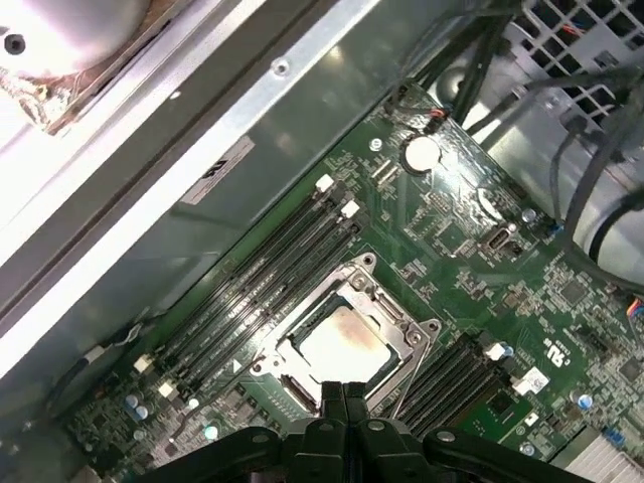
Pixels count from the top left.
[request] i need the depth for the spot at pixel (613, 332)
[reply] Its depth is about 23.7cm.
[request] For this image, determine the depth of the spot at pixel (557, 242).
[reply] 23.7cm, roughly.
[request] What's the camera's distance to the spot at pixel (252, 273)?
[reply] Around 24.1cm.
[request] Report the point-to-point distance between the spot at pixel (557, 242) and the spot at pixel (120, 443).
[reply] It's about 29.4cm.
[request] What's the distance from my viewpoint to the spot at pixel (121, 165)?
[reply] Looks like 9.3cm.
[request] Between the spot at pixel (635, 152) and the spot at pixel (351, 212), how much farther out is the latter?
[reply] Just about 6.4cm.
